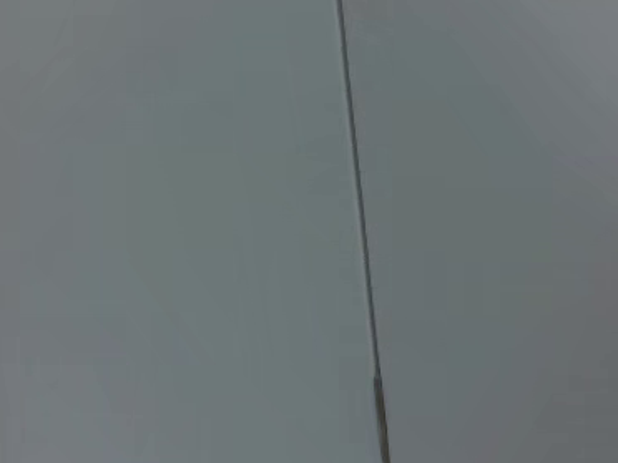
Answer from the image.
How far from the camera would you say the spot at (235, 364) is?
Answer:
I'd estimate 572 millimetres.
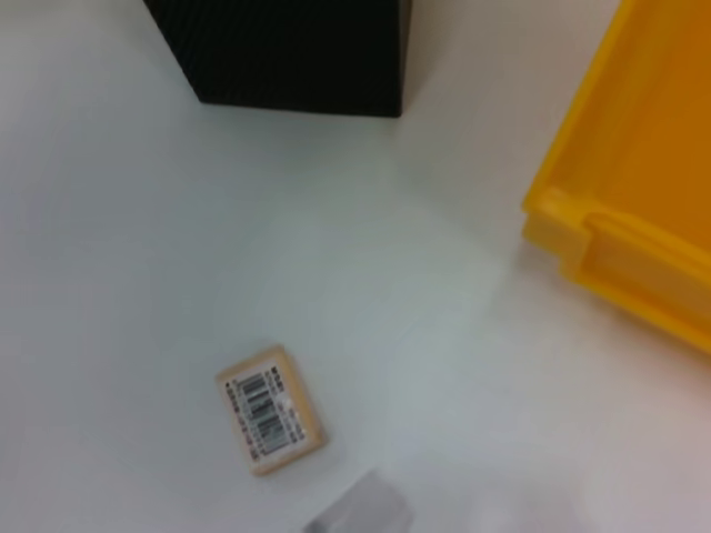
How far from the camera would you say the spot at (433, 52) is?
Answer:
I'd estimate 237 millimetres.
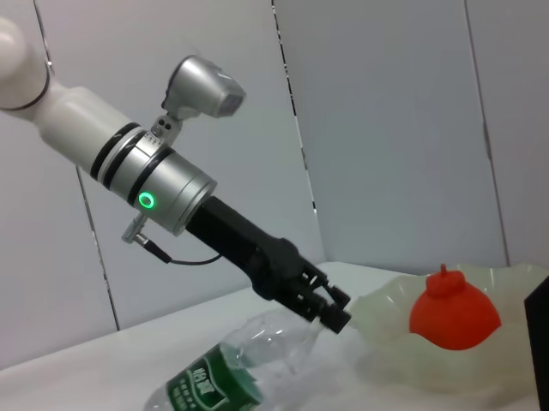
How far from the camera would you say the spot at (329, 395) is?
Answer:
I'd estimate 479 millimetres.
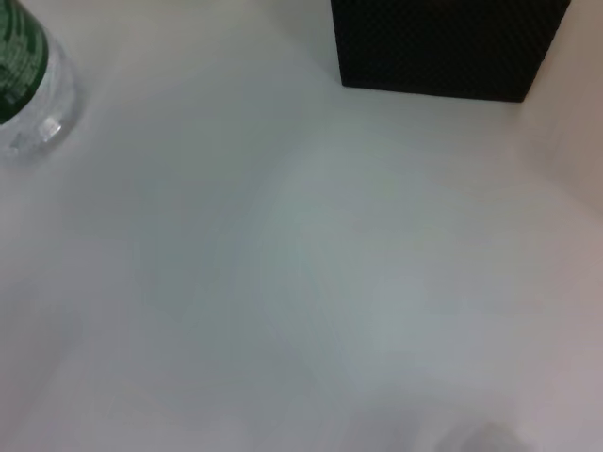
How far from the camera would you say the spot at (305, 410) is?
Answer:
I'd estimate 199 millimetres.
